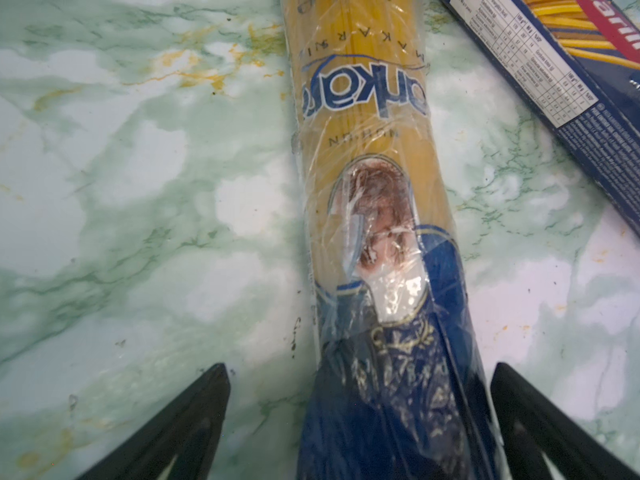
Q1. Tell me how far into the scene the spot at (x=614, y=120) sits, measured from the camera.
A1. Somewhere near 115 millimeters.

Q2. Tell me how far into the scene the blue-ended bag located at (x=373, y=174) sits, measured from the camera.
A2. Somewhere near 95 millimeters.

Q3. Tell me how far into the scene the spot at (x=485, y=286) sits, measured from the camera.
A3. Somewhere near 126 millimeters.

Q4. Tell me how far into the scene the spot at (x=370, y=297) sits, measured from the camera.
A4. Somewhere near 87 millimeters.

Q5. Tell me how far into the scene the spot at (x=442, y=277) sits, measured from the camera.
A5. Somewhere near 88 millimeters.

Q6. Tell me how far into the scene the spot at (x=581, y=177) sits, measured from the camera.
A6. Somewhere near 142 millimeters.

